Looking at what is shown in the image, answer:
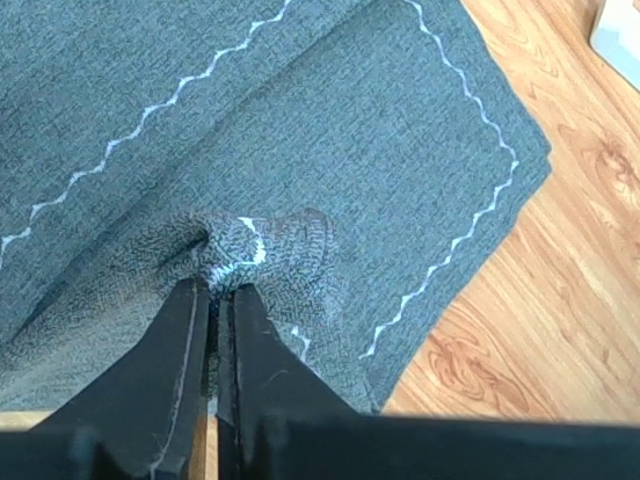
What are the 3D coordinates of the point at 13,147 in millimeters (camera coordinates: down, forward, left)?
(-37, 284, 123)

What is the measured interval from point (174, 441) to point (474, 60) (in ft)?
1.304

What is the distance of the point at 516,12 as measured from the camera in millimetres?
469

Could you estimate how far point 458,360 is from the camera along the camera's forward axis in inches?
16.65

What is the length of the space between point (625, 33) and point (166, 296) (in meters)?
0.431

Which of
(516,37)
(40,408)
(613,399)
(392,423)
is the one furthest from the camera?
(613,399)

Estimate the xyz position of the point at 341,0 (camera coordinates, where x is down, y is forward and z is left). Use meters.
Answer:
(-0.123, 0.385, -0.010)

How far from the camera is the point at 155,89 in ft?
1.060

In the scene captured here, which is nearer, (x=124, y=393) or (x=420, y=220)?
(x=124, y=393)

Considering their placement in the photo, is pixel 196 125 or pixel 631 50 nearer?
pixel 196 125

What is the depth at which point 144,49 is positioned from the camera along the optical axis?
32.1 cm

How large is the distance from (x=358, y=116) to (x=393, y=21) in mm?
59

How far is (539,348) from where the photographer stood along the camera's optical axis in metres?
0.461

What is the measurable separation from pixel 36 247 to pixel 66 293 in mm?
23

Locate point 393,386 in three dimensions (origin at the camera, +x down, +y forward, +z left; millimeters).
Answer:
(74, 391, -35)

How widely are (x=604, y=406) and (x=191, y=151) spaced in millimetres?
315

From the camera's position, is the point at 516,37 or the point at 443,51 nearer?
the point at 443,51

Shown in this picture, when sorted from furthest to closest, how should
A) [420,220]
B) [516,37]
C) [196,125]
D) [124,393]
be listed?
[516,37], [420,220], [196,125], [124,393]

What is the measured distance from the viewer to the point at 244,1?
0.352m

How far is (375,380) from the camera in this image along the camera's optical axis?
38.3 centimetres

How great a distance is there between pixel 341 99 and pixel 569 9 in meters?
0.202

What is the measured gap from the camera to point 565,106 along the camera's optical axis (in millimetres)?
489

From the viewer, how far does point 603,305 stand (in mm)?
498
